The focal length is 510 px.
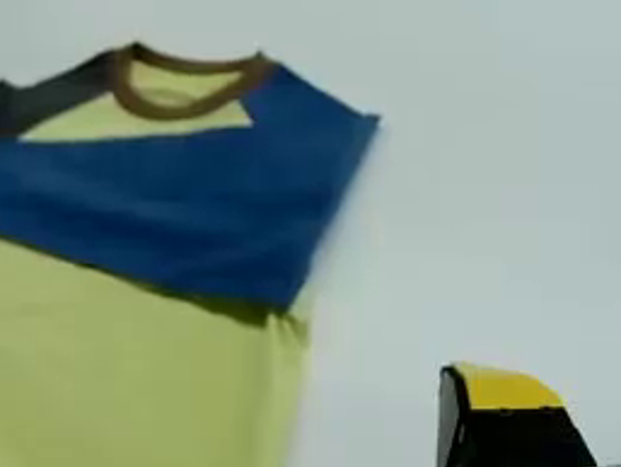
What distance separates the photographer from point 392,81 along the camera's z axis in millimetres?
368

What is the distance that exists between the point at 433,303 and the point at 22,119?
1.198ft

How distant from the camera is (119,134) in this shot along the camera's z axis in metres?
0.365

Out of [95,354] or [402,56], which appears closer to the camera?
[95,354]

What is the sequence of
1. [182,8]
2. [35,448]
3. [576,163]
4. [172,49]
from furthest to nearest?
[182,8] → [172,49] → [576,163] → [35,448]

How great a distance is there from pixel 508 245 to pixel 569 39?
0.684 ft

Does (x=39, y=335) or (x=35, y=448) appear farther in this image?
(x=39, y=335)

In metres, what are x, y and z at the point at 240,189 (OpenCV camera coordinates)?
(-0.044, -0.027, 0.318)

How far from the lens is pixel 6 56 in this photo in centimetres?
46.2

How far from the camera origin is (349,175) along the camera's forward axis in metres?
0.311

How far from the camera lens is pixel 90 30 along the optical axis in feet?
1.522

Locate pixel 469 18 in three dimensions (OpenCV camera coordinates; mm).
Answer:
(147, -171, 399)

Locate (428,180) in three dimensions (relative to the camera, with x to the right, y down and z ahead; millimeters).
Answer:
(75, -30, 316)

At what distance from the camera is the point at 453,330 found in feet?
0.863

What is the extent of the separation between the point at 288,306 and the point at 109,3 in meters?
0.418

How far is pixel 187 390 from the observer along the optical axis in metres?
0.255

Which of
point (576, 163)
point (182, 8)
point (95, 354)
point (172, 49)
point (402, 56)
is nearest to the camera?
point (95, 354)

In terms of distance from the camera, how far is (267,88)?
0.371 metres

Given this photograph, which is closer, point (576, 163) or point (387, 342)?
point (387, 342)

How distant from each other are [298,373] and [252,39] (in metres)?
0.288

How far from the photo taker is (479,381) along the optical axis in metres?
0.108

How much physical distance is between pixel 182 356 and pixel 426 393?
12.9 cm

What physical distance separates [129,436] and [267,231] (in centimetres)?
13.6
